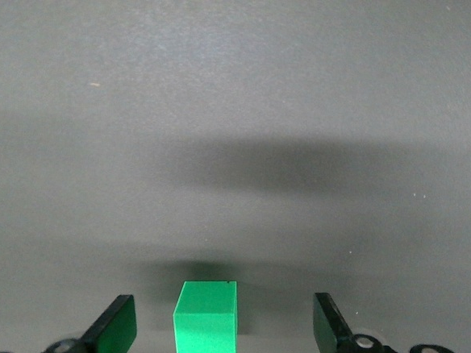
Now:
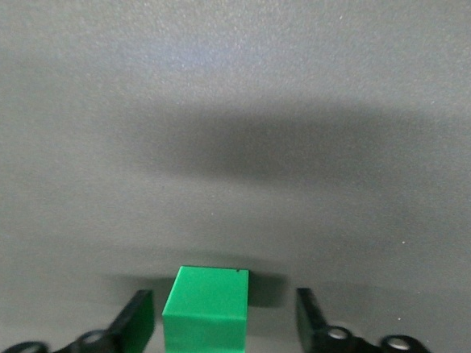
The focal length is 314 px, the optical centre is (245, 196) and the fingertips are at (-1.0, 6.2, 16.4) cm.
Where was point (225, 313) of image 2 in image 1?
[219, 312]
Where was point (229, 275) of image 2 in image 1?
[222, 285]
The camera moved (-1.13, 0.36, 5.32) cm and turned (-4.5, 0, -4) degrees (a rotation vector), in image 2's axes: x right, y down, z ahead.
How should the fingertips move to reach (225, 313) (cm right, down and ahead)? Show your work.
Same point in image 1: (219, 312)
Lens distortion: small
Without the rotation = (219, 312) rotated by (4.5, 0, 4) degrees = (213, 283)
Parallax in y = 283 − 313 = -30 px
Pixels from centre = 283 − 196 = 87 px
Depth = (focal length × move down − pixels from centre × move ahead) / parallax = (314 × 0.36 − 87 × 5.32) / (-30) = (113.04 − 462.84) / (-30) = -349.8 / (-30) = 11.7 cm
Right of the camera = (x − centre x) × depth / focal length = (225 − 245) × 11.7 / 314 = -0.7 cm
Down from the camera = (y − centre y) × depth / focal length = (313 − 196) × 11.7 / 314 = 4.4 cm
From the fingertips = (right, down, depth) − fingertips = (-0.7, 4.4, 11.7) − (-1.0, 6.2, 16.4) = (0.3, -1.8, -4.7) cm
If I closed now, would that point be between the fingertips? no
